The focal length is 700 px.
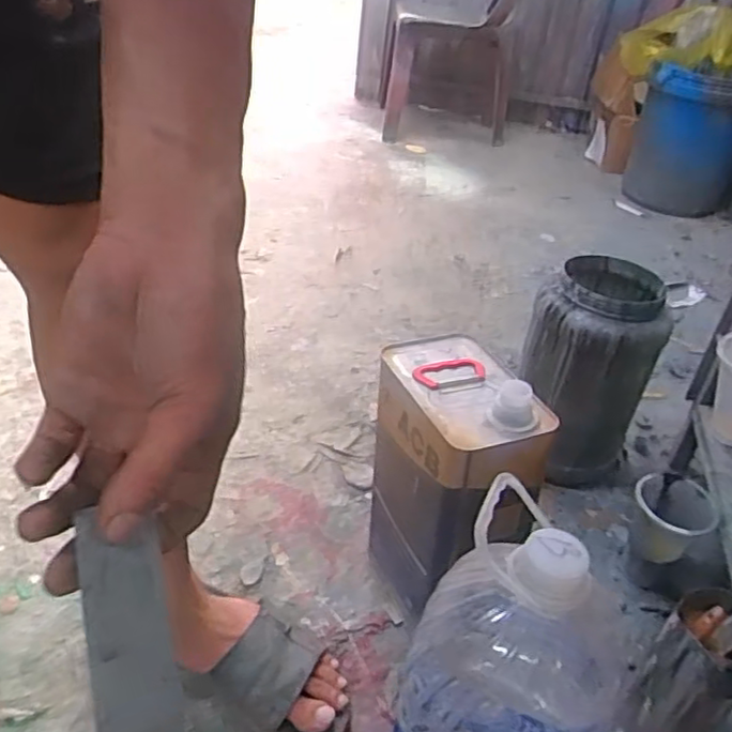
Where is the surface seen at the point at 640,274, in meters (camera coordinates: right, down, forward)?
(0.377, -0.126, 0.968)

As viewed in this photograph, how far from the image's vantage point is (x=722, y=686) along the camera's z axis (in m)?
0.628

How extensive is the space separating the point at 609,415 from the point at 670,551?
210mm

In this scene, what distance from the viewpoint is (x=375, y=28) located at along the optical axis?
7.528 ft

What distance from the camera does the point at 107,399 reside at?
0.302m

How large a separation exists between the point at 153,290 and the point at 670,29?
201.8cm

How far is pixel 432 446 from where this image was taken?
0.627 m

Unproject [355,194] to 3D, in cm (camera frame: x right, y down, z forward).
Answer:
(-2.5, -42.4, 173.2)

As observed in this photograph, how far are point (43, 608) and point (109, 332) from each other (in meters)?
0.593

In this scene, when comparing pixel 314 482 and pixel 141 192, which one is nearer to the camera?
pixel 141 192

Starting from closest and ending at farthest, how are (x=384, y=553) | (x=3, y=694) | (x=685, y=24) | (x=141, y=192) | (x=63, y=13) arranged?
(x=141, y=192) < (x=63, y=13) < (x=3, y=694) < (x=384, y=553) < (x=685, y=24)

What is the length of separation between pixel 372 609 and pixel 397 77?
1597mm

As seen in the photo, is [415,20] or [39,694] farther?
[415,20]

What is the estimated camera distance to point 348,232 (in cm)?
157.2

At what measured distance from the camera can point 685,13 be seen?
1870 millimetres

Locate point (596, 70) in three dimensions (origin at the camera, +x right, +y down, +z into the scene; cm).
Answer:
(69.1, -88.6, 210.6)

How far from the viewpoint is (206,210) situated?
280mm

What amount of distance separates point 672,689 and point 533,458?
279 mm

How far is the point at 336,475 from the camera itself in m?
0.964

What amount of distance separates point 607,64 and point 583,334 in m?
1.512

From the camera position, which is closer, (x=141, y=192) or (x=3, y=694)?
(x=141, y=192)

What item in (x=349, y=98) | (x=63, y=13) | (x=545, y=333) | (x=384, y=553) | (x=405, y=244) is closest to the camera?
(x=63, y=13)

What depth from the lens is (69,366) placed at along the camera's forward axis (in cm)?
30.1
